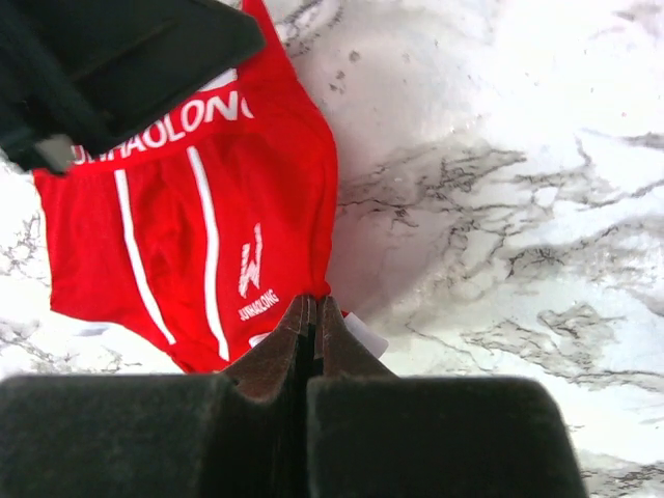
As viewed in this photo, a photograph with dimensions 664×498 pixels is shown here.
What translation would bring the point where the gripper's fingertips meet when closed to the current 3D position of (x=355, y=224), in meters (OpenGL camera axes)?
(0.018, 0.036, -0.090)

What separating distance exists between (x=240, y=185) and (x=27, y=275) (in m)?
0.316

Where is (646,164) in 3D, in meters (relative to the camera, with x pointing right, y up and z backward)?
(0.133, 0.037, -0.172)

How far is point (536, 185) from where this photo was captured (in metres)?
0.192

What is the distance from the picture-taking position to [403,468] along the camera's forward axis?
0.095ft

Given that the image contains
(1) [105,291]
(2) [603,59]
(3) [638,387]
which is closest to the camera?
(2) [603,59]

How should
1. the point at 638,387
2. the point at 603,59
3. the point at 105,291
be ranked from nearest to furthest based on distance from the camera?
the point at 603,59, the point at 638,387, the point at 105,291

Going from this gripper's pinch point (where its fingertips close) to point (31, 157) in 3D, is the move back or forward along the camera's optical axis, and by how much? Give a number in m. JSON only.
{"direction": "back", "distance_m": 0.028}

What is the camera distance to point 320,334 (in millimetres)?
103

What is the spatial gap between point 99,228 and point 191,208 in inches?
4.07

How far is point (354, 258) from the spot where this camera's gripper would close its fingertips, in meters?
0.098

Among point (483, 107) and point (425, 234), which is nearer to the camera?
point (483, 107)

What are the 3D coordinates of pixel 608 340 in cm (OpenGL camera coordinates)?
(13.2, -4.3, -19.4)

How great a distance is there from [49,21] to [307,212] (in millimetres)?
128

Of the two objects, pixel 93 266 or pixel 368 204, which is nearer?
pixel 368 204

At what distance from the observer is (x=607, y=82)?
0.171m

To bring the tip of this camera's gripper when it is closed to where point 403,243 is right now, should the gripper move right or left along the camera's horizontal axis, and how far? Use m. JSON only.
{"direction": "right", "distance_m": 0.044}

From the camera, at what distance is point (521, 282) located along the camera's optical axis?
20.6 centimetres

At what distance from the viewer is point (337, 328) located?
10.7 centimetres

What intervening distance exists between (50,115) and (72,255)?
0.879 feet

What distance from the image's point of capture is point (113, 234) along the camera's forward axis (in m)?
0.316

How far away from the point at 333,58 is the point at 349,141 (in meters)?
0.045

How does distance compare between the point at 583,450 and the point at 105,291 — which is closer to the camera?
the point at 583,450

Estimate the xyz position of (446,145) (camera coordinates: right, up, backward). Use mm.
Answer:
(56, 54, -206)

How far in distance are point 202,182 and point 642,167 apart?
0.238 m

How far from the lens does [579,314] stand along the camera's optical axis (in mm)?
197

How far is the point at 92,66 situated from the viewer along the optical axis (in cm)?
13.3
